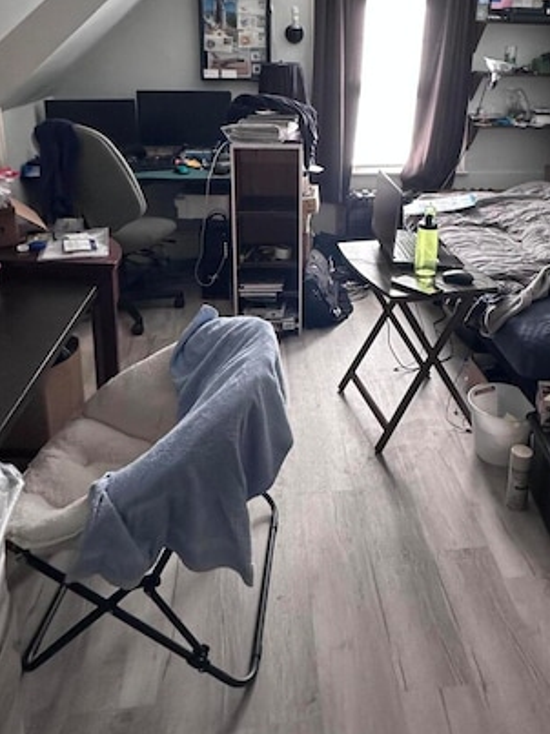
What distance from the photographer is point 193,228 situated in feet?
13.3

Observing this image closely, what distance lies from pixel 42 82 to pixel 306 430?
2397mm

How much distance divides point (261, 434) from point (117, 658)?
84 centimetres

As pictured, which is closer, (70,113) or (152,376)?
(152,376)

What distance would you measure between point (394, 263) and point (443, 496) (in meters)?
0.83

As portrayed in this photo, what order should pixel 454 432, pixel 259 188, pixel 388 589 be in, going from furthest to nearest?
pixel 259 188 > pixel 454 432 > pixel 388 589

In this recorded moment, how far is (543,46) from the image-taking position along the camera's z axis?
149 inches

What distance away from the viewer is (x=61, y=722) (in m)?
1.64

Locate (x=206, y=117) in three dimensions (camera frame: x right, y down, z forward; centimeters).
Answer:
(-42, -154, 360)

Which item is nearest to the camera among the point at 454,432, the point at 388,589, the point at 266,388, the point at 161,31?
the point at 266,388

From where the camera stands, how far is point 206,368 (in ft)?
4.89

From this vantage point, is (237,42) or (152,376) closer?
(152,376)

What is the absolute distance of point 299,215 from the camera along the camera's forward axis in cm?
308

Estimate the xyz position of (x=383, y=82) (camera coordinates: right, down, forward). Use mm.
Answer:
(766, -2021, 4002)

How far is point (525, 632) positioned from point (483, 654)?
5.5 inches

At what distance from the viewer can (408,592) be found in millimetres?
1883

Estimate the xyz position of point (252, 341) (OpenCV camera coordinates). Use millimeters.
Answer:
(-42, -72, 1381)

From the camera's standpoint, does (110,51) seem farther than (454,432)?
Yes

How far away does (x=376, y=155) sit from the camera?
4244 mm

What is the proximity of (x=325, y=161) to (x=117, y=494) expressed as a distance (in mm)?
3331

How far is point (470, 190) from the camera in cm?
415

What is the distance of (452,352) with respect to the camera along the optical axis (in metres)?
3.01

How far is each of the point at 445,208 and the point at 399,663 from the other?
8.37 ft
